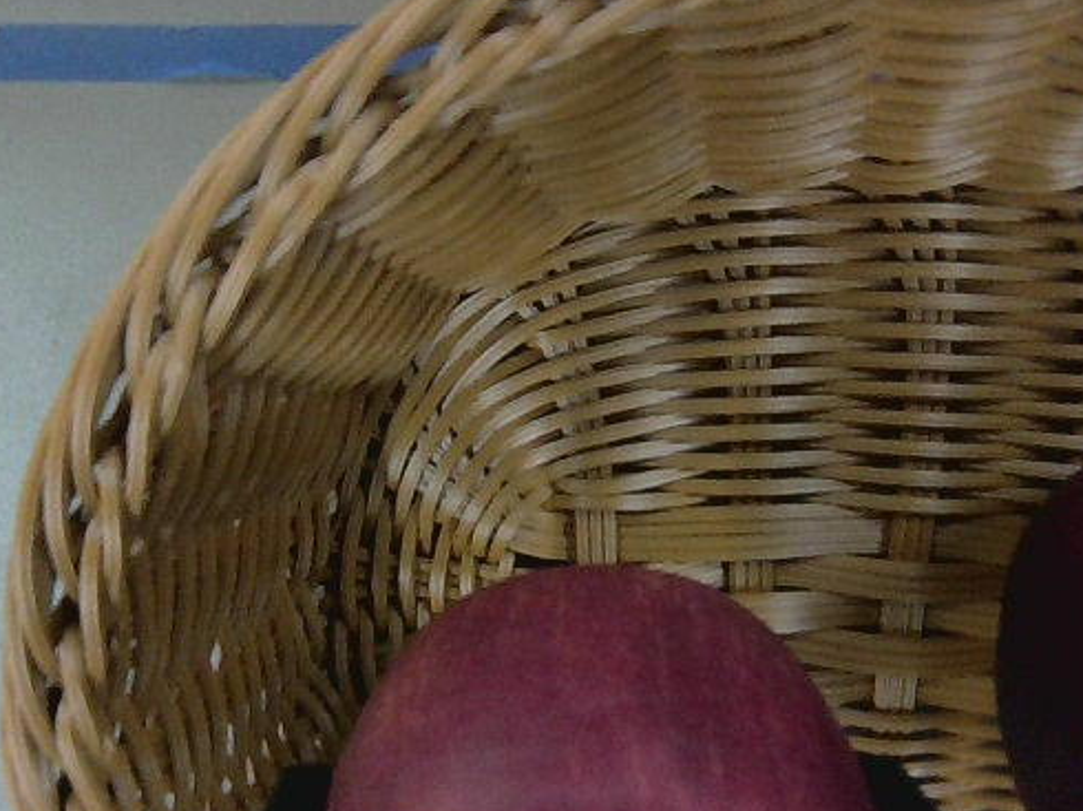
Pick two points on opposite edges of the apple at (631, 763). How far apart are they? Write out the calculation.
Physical size ≈ 6.7 cm
Opposite edges: (339, 763), (858, 763)
Size in the image = 858 − 339 = 519 px
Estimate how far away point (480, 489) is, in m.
0.200
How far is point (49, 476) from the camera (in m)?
0.137
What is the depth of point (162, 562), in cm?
15.6
